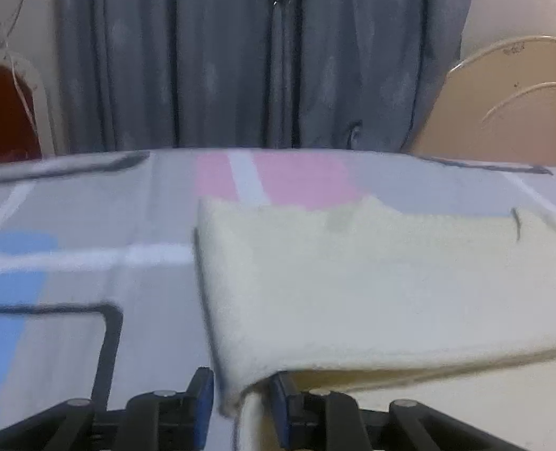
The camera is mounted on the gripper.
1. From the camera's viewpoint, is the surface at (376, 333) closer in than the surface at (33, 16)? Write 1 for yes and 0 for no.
1
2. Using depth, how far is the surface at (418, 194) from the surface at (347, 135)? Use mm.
935 mm or so.
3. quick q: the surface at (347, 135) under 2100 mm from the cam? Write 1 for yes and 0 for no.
1
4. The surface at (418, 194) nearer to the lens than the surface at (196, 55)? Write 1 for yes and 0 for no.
1
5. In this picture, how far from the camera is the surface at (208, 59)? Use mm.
The depth is 1149 mm.
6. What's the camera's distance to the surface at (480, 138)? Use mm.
It's roughly 1389 mm from the lens.
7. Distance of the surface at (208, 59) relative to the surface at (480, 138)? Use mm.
Close to 1037 mm.
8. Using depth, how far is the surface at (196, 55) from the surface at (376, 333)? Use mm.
Close to 1151 mm.
